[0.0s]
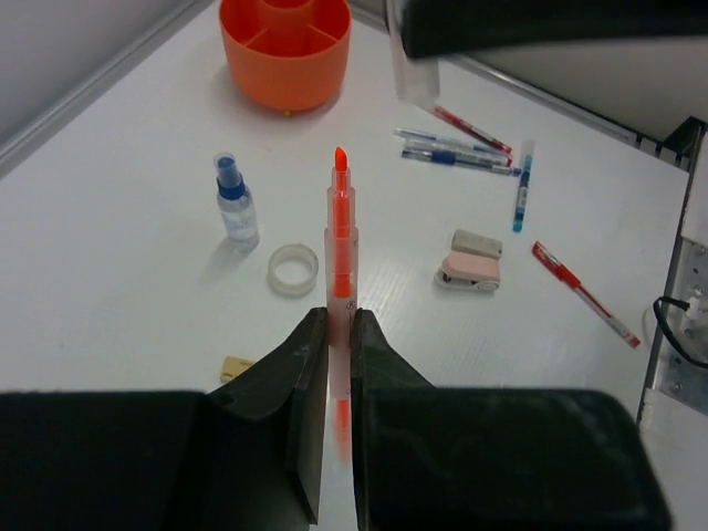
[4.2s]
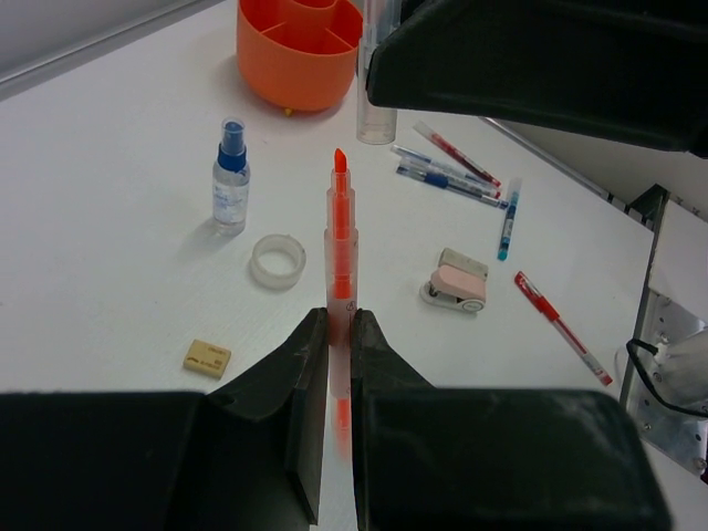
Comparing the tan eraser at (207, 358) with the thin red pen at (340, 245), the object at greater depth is the tan eraser.
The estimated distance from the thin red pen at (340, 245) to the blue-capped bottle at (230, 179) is 262 mm.
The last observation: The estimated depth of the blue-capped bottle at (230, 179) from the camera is 357 mm.
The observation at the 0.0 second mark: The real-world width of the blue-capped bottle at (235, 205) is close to 30 mm.
